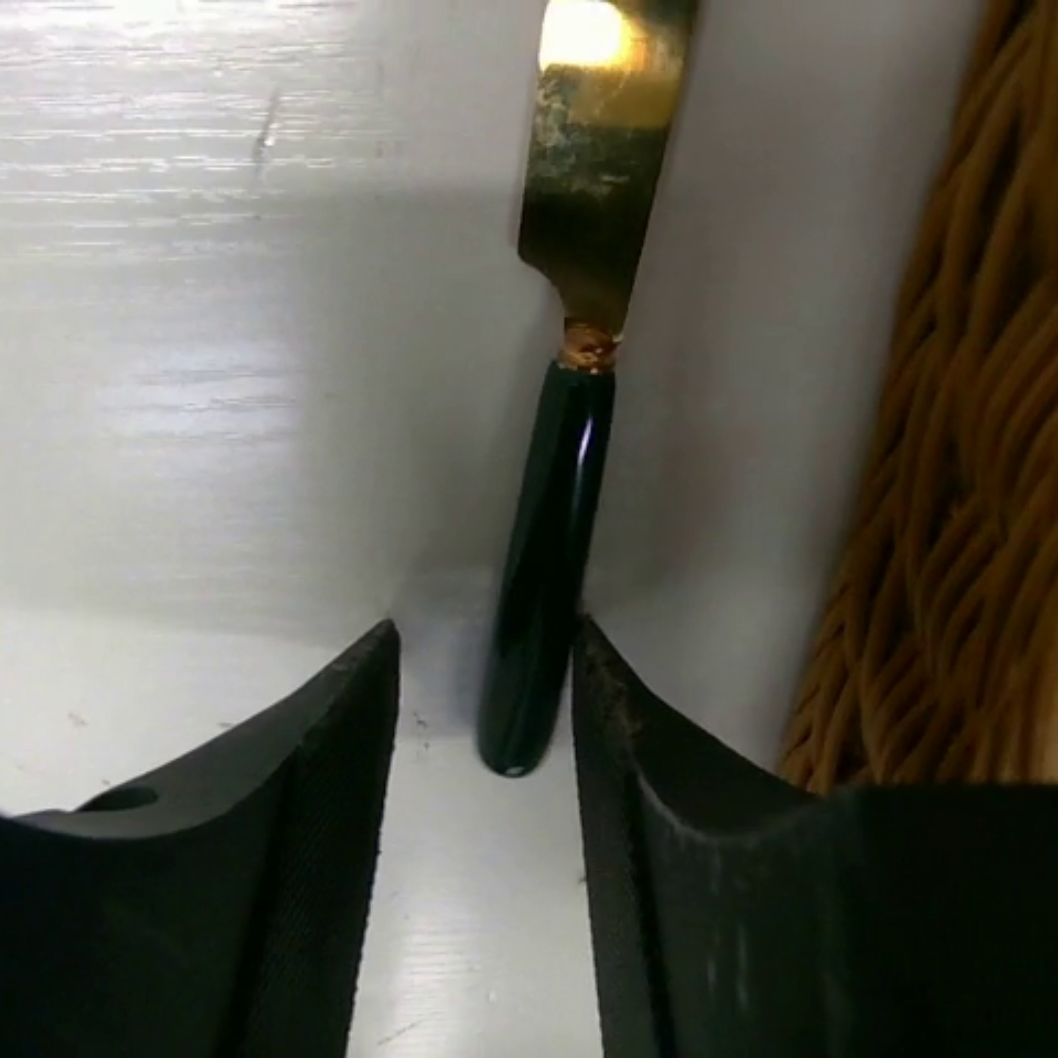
**Question:** Of the dark green handle located at [547, 552] and the green-handled gold knife located at [611, 54], which lies nearer to the camera? Format: JSON
**Answer:** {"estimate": "green-handled gold knife"}

